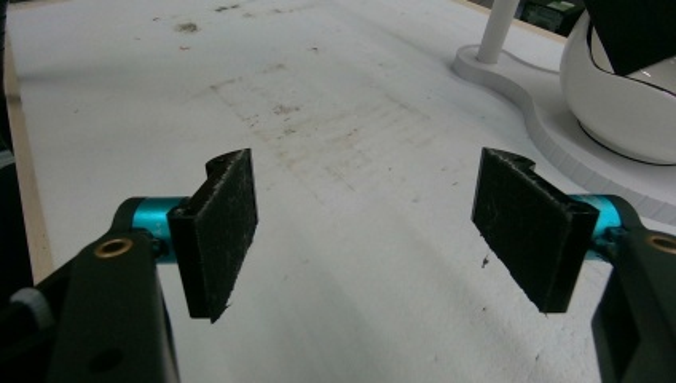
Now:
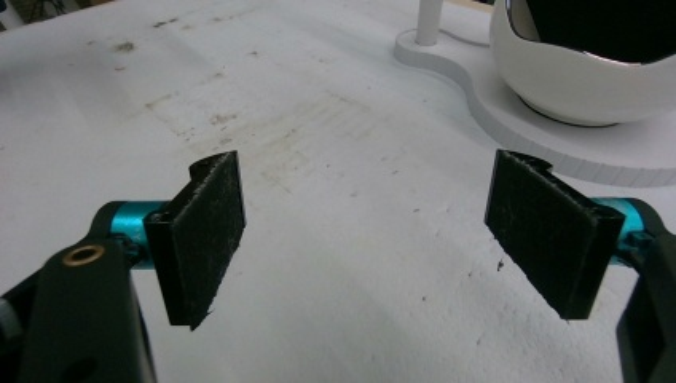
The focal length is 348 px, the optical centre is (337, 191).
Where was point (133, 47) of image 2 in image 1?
[196, 28]
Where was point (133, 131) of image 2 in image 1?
[199, 111]
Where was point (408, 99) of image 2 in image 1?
[468, 114]
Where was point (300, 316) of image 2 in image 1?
[365, 310]
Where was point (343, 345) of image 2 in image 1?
[407, 342]
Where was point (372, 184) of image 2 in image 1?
[433, 192]
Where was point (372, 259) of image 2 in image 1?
[434, 264]
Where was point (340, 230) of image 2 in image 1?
[402, 233]
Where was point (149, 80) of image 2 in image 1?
[212, 63]
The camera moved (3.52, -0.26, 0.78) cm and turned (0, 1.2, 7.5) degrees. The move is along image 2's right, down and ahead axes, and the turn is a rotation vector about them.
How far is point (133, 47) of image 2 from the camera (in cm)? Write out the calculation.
In image 1: (196, 28)
Lens distortion: small
Corrected for the turn = (196, 28) rotated by (0, -1.2, -7.5) degrees = (167, 47)
Parallax in x = 167 - 133 = 34 px
Pixels from centre = 167 - 337 = -170 px
Depth = (focal length · move right - pixels from centre · move ahead) / parallax = (348 · 3.52 - (-170) · 0.78) / 34 = (1224.96 - (-132.6)) / 34 = 1357.56 / 34 = 39.9 cm
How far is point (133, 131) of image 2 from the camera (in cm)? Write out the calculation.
In image 1: (199, 111)
Lens distortion: small
Corrected for the turn = (199, 111) rotated by (0, -1.2, -7.5) degrees = (181, 130)
Parallax in x = 181 - 133 = 48 px
Pixels from centre = 181 - 337 = -156 px
Depth = (focal length · move right - pixels from centre · move ahead) / parallax = (348 · 3.52 - (-156) · 0.78) / 48 = (1224.96 - (-121.68)) / 48 = 1346.64 / 48 = 28.1 cm
